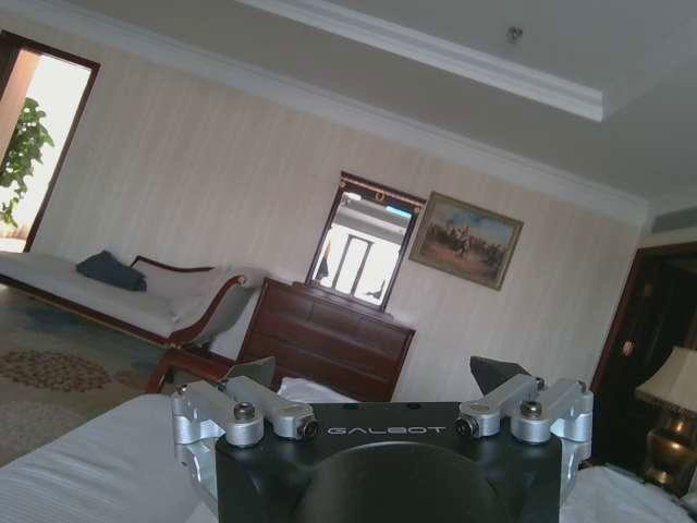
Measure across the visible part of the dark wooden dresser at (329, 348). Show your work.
True size ≈ 112.7 cm
Endpoints: (250, 319), (398, 373)
Size in pixels = sqrt((398 - 250)^2 + (373 - 319)^2) = 158 px
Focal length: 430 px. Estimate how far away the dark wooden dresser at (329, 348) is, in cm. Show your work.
Depth = focal length * true size / size in pixels = 430 * 112.7 / 158 = 306.7 cm
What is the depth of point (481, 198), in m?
3.534
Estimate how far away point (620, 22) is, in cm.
198.2
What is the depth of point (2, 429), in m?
1.701
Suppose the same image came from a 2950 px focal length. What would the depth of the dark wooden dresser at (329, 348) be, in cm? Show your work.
Depth = focal length * true size / size in pixels = 2950 * 112.7 / 158 = 2104.2 cm
